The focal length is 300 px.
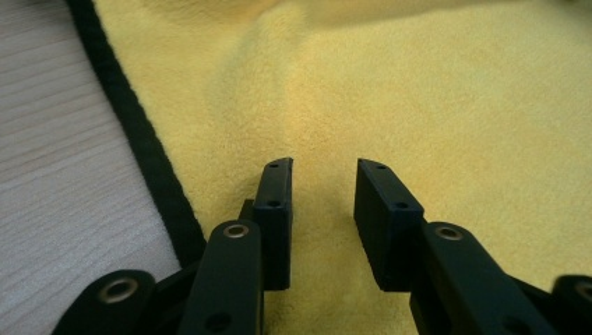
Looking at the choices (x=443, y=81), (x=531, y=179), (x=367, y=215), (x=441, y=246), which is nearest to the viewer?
(x=441, y=246)

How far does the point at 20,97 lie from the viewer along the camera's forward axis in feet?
0.390

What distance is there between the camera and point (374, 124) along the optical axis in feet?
0.464

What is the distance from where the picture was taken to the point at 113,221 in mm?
101

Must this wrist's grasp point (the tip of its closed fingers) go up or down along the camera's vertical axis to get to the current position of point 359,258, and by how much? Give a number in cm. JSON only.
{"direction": "down", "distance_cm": 2.1}

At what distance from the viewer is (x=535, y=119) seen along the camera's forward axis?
6.66 inches

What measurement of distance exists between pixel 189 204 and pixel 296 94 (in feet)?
0.219

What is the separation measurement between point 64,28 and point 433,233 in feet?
0.582

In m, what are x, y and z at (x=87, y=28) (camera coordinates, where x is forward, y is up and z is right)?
(0.143, 0.067, -0.100)

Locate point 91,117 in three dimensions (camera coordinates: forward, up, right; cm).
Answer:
(12.0, 2.0, -8.2)

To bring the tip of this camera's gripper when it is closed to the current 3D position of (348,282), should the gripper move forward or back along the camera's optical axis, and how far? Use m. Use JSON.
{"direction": "back", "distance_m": 0.024}

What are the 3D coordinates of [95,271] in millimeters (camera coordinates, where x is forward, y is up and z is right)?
(93, -32, -62)

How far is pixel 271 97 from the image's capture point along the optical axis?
0.441ft

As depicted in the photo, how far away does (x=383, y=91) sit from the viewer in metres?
0.158

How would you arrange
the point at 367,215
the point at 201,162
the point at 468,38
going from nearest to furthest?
the point at 367,215
the point at 201,162
the point at 468,38

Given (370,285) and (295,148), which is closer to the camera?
(370,285)

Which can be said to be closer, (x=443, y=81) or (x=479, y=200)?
(x=479, y=200)

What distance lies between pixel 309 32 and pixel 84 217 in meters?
0.137

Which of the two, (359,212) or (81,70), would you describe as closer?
(359,212)

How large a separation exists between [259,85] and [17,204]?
0.313 feet

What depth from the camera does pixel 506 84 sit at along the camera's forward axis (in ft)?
0.595

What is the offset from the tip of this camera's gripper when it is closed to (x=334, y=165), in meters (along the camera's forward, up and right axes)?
(0.005, 0.008, 0.005)

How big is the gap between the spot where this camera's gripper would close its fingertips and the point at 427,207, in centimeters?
4.1

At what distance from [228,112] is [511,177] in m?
0.135

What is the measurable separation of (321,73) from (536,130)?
0.122m

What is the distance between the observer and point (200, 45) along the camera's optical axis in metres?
0.148

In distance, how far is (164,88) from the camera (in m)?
0.134
